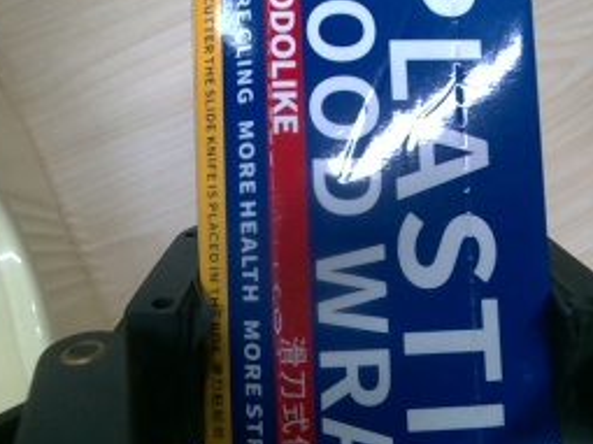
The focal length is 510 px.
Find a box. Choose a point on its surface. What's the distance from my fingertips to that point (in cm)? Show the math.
Where the fingertips would meet: at (352, 259), depth ≈ 11.4 cm
Box: at (375, 259), depth ≈ 8.0 cm
Forward = object depth - fingertip depth = 8.0 - 11.4 = -3.4 cm
Right of the fingertips ≈ 0.1 cm
Down from the fingertips ≈ -0.2 cm
Total distance = √(forward² + right² + down²) = √((-3.4)² + 0.1² + (-0.2)²) = 3.4 cm
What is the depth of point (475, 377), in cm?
7.9
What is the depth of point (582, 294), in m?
0.08
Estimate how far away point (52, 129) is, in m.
0.30
